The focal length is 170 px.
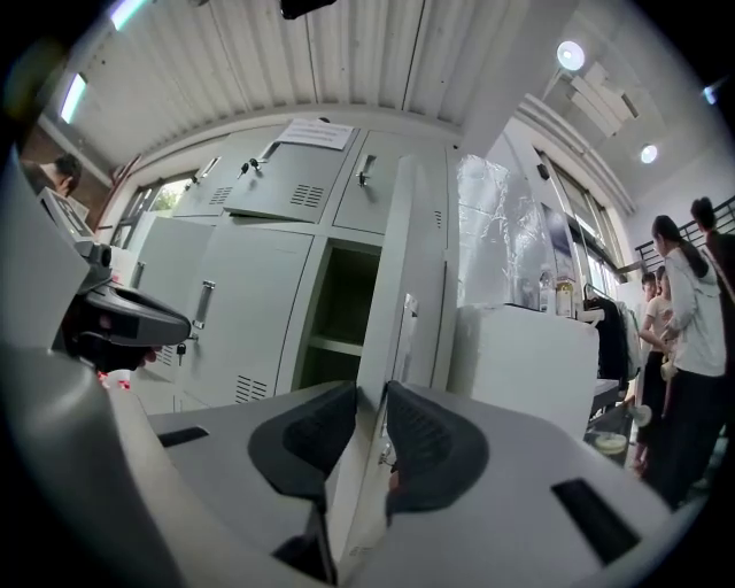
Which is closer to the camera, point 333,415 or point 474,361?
point 333,415

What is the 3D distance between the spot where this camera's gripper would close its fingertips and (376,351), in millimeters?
20

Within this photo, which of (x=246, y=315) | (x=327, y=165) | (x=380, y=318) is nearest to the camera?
(x=380, y=318)

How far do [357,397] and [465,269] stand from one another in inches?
17.93

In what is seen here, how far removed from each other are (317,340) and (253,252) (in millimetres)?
244

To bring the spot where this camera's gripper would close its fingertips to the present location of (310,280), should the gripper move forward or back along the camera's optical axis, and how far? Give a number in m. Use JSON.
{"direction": "forward", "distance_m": 0.227}

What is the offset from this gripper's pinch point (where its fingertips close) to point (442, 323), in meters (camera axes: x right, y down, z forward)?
(0.144, -0.002, 0.217)

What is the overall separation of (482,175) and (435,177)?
32.0 cm

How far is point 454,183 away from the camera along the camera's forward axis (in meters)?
0.421

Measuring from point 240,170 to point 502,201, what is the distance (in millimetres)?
906

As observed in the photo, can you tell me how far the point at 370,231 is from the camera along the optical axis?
366mm

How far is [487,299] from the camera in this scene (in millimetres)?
431

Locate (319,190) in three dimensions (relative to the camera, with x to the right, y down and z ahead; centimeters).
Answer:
(-12.9, -26.3, 37.9)

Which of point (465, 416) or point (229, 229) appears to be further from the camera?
point (229, 229)

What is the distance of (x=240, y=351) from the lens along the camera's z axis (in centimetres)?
29.3

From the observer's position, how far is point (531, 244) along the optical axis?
481mm

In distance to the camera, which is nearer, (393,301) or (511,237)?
(393,301)

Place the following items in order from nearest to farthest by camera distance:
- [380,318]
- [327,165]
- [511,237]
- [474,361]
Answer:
[380,318] → [474,361] → [327,165] → [511,237]

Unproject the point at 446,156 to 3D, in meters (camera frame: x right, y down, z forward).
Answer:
(0.238, -0.454, 0.449)

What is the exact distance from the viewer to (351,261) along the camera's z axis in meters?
0.442

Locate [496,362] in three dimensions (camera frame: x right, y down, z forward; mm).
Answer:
(224, 118, 265)

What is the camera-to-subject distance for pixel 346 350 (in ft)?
1.151

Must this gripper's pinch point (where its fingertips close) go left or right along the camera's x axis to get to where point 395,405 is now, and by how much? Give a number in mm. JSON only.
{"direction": "right", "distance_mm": 21}

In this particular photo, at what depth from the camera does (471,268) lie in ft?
1.471

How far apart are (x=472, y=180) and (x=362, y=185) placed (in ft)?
1.495

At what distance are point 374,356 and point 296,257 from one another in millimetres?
304

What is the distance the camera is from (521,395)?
250 mm
